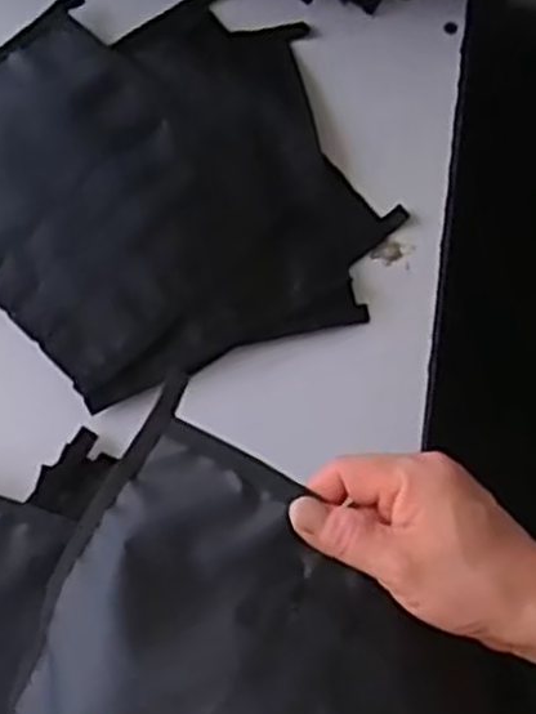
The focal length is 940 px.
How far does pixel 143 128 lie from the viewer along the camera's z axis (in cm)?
55.4

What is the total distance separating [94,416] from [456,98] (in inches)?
11.64

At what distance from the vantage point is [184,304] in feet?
1.754

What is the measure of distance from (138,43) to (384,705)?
416 millimetres

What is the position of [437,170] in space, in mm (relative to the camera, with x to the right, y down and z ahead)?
(102, -111, 586)

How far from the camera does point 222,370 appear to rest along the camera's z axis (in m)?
0.535

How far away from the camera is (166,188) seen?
0.547 metres

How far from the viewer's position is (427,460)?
386 mm

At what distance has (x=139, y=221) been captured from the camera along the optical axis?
54.3cm

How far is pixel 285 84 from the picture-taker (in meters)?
0.584

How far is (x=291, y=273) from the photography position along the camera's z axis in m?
0.545

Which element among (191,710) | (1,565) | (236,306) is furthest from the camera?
(236,306)

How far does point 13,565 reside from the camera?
467mm

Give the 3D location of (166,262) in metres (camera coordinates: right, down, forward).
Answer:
(-0.058, -0.053, 0.540)

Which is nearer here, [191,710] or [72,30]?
[191,710]

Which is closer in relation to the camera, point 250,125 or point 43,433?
point 43,433

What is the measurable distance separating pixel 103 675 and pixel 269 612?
0.073 metres

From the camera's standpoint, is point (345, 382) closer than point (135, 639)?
No

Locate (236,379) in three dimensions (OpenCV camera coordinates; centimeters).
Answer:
(-1.8, 1.3, 53.5)

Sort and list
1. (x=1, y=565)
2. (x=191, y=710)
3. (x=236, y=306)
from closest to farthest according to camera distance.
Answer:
(x=191, y=710) → (x=1, y=565) → (x=236, y=306)

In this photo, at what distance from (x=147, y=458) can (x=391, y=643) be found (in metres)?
0.135

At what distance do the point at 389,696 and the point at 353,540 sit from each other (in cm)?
6.4

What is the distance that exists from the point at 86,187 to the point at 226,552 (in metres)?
0.251
